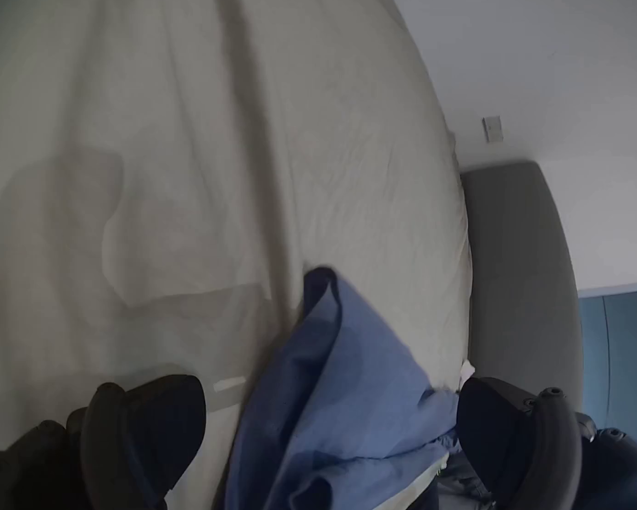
1. How far does the camera sit from pixel (324, 253) in cm? Round it. Tell me briefly.
The depth at pixel (324, 253) is 18 centimetres.
2. what is the distance from camera to pixel (564, 259) minus the distance to pixel (364, 109)
In cm, please. Round it. Tell me briefly.
The range offset of pixel (564, 259) beyond pixel (364, 109) is 52 centimetres.
3. From this vantage point, how far off is pixel (127, 130) in cm? Round it. Tell me briefly.
The camera is separated from pixel (127, 130) by 8 centimetres.
4. Find the depth of pixel (558, 216). In cm, please. Round it. Tell me briefly.
The range from the camera to pixel (558, 216) is 88 centimetres.
5. Distance of pixel (122, 318) from camera < 11 centimetres?
Yes.
6. Is distance camera to pixel (456, 55) smaller than 200 centimetres?
Yes.
7. Say how far pixel (558, 216) is from pixel (364, 109). In cm, please. Round it. Answer in a sentence.
Pixel (364, 109) lies at a distance from pixel (558, 216) of about 124 centimetres.
